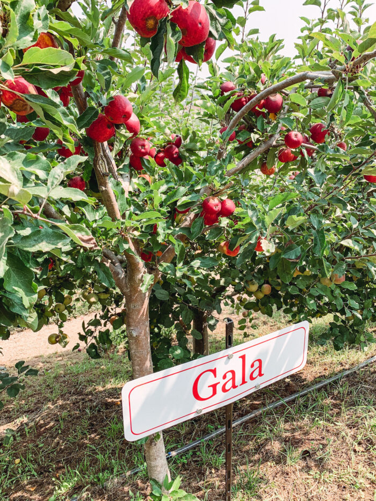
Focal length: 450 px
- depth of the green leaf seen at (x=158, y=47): 75.5 cm
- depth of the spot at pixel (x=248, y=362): 119.6 cm
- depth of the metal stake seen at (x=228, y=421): 127.1 cm
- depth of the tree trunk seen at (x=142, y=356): 136.4 cm
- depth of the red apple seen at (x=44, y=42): 83.0 cm
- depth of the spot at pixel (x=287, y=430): 189.9 cm
